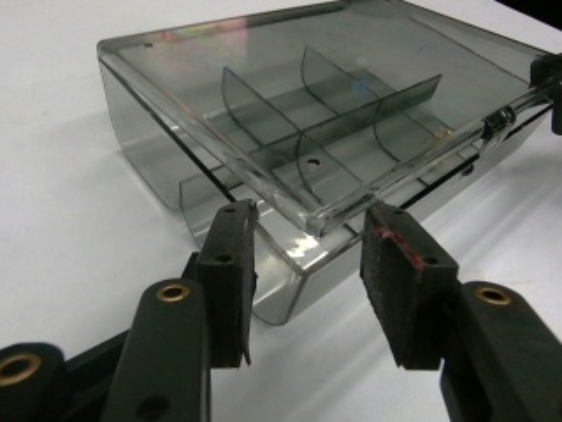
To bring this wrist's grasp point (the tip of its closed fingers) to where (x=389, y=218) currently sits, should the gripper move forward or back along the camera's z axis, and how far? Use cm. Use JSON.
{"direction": "back", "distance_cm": 2.4}

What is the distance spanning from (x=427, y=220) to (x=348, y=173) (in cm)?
4.5

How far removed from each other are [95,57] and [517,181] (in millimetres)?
262

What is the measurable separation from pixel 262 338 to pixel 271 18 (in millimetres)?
158

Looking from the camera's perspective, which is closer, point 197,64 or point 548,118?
point 197,64

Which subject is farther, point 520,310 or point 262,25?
point 262,25

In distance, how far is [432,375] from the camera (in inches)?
5.40

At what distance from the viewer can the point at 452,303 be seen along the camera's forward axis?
7.2 cm

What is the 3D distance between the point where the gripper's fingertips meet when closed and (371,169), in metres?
0.095

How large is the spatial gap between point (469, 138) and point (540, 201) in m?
0.116

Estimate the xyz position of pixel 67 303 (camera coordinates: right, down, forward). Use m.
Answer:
(-0.074, 0.032, 0.130)

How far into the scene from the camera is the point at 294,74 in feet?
0.759

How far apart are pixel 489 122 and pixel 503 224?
7.9cm

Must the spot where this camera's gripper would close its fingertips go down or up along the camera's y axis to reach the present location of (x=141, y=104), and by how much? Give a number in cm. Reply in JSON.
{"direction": "up", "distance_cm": 4.6}

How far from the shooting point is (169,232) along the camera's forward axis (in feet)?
0.511

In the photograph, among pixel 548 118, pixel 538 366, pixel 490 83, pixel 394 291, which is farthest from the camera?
pixel 548 118

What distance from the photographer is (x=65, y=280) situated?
0.441 ft

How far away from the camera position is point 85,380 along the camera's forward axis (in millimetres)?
60

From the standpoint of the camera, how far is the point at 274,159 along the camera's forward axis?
17.1cm

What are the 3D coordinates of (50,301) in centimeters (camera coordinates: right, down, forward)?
(-8.0, 3.1, 12.9)

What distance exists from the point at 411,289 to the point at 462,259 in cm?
11.9

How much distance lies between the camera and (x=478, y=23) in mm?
389

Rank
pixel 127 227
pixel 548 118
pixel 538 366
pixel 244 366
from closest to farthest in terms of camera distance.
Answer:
pixel 538 366
pixel 244 366
pixel 127 227
pixel 548 118

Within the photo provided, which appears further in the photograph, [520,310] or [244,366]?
[244,366]

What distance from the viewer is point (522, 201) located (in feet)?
0.702

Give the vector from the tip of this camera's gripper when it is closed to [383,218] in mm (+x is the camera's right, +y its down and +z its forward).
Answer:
(17, -6, -24)

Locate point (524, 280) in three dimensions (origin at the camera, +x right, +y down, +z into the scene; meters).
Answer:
(0.112, 0.032, 0.176)
